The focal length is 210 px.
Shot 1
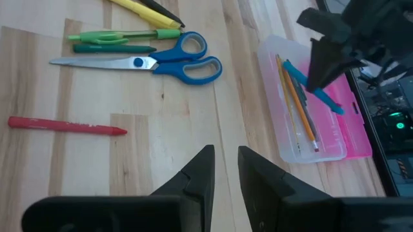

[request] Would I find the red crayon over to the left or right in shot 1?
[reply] left
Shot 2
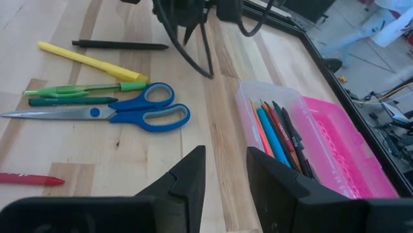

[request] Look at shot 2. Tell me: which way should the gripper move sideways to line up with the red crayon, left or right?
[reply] left
